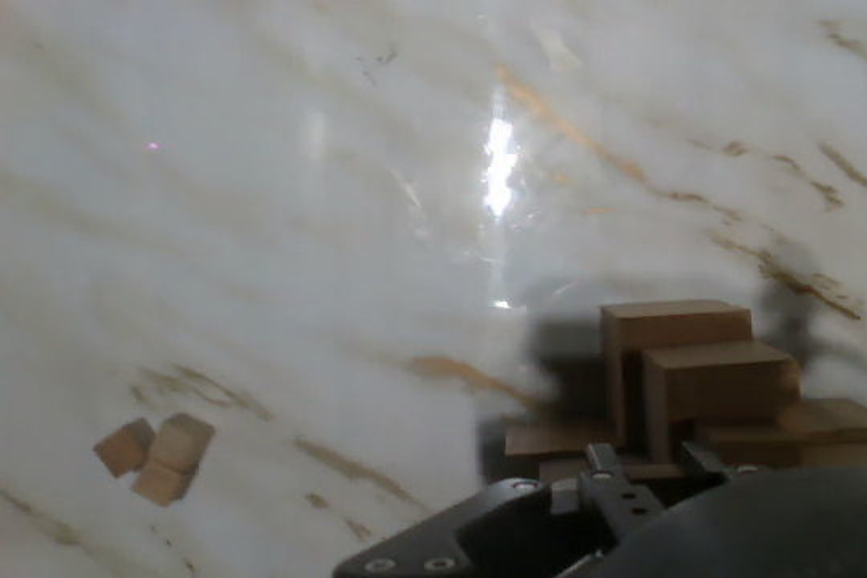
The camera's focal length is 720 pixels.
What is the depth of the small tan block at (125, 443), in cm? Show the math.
True size ~ 2.1 cm
Endpoints: (117, 431), (140, 466)
Size in pixels = sqrt((140 - 117)**2 + (466 - 431)**2) = 42 px
Depth = focal length * true size / size in pixels = 720 * 2.1 / 42 = 36.0 cm
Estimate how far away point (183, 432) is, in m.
0.363
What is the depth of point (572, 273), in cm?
37.6
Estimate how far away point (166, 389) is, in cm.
37.9
